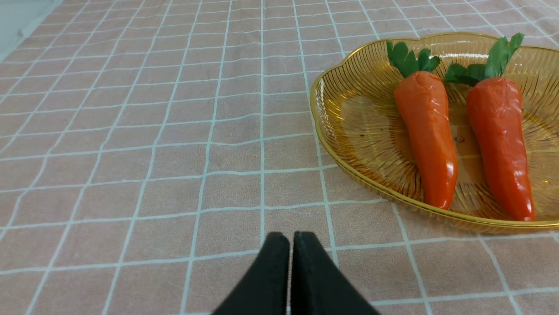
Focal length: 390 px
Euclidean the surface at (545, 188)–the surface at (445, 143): 7.9 cm
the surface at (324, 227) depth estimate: 27.4 cm
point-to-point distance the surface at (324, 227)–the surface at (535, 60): 25.5 cm
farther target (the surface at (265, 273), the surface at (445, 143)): the surface at (445, 143)
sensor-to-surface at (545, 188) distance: 28.3 cm
